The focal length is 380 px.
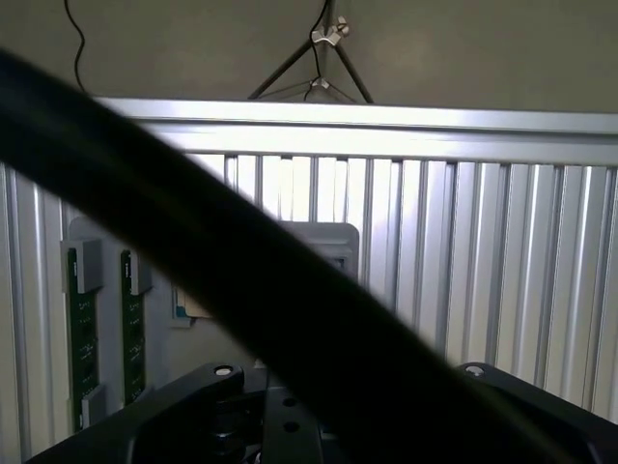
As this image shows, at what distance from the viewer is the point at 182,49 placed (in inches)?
42.98

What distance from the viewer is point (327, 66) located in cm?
99.7

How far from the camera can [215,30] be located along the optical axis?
1.090 meters

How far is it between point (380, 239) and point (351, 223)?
0.025 m

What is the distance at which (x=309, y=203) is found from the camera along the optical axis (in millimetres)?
278

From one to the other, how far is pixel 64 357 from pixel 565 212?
1.293 feet

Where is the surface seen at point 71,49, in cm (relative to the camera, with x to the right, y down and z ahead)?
(-68.4, -53.8, 108.5)

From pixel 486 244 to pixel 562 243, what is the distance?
0.059 m

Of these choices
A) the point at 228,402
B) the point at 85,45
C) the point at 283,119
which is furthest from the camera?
the point at 85,45

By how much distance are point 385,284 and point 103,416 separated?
0.752 ft

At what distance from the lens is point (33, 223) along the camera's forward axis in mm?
275

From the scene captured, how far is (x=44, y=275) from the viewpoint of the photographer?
0.279 m

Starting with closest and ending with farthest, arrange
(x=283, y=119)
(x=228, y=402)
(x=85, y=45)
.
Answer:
1. (x=228, y=402)
2. (x=283, y=119)
3. (x=85, y=45)

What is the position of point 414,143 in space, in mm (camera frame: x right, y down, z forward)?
(77, -67, 276)

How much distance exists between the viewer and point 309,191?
0.277 meters

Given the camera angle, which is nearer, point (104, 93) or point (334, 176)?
point (334, 176)

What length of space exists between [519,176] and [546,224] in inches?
1.65

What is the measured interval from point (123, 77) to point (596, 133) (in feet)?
3.847

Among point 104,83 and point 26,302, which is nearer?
point 26,302

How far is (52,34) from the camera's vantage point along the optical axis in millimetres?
1081

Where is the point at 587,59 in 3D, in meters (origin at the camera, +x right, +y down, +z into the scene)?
(0.837, -0.530, 1.128)

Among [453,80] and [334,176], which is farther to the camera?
[453,80]

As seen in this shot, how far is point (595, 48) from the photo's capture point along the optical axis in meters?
1.128
